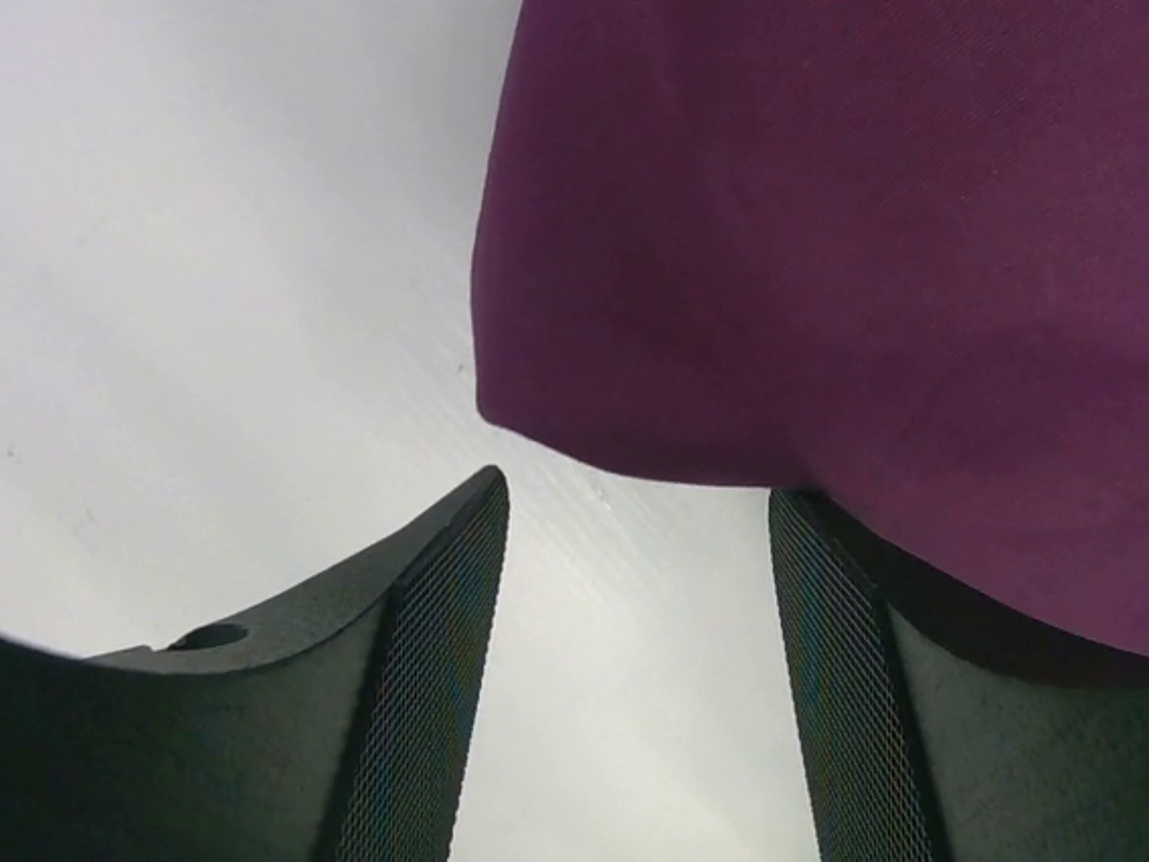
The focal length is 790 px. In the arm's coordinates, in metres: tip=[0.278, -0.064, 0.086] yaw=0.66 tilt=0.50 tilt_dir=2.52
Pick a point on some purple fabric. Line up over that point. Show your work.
Purple fabric: pixel (882, 189)
Going straight down, the gripper lands at: (644, 466)
Error right in the image ≈ 0.042 m
Error up in the image ≈ 0.054 m
Image right, in the arm's axes = (cos(yaw), sin(yaw)) = (cos(0.66), sin(0.66)) = (0.790, 0.613)
Image up, in the arm's axes = (-sin(yaw), cos(yaw)) = (-0.613, 0.790)
Move = error right · image right + error up · image up = 0.042 · (0.790, 0.613) + 0.054 · (-0.613, 0.790) = (0.000, 0.068) m
Target = tip + move = (0.278, -0.064) + (0.000, 0.068) = (0.278, 0.004) m
Length of the move = √(0.000² + 0.068²) = 0.068 m
Lined up to begin with (within 0.02 m)? 0.068 ≥ 0.02, so no
